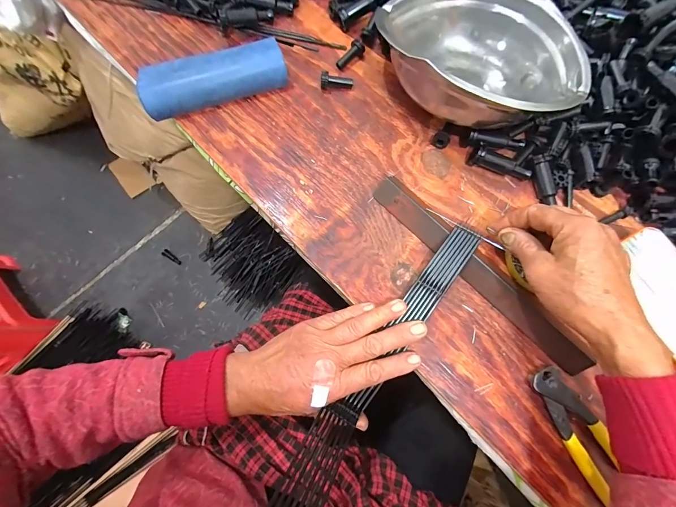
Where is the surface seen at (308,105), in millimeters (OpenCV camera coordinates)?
(-35, -176, 376)

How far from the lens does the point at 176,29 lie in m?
0.399

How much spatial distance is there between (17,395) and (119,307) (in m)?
0.896

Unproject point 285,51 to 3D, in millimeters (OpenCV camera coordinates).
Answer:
(-65, -249, 390)

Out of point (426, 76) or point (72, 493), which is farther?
point (72, 493)

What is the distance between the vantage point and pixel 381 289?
0.327 meters

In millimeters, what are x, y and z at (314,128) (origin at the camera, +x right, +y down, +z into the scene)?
(-27, -147, 370)

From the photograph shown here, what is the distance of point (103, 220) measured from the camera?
3.620ft

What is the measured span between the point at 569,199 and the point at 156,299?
3.742 feet

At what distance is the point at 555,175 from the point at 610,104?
0.089 meters

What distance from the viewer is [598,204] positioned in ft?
1.157

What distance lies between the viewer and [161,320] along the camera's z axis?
104.3 cm

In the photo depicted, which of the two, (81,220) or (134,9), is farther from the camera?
(81,220)

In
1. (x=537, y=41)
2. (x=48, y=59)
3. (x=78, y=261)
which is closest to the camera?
(x=537, y=41)

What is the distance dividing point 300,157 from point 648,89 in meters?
0.397

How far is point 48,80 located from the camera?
776 mm

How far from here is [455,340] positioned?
31.6 cm

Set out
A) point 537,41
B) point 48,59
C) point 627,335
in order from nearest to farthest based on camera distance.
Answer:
point 627,335, point 537,41, point 48,59

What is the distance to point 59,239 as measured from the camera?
1.098 metres

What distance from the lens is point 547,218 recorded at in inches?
10.60

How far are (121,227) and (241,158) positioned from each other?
981 millimetres

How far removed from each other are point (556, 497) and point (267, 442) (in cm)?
29.2

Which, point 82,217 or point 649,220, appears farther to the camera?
point 82,217
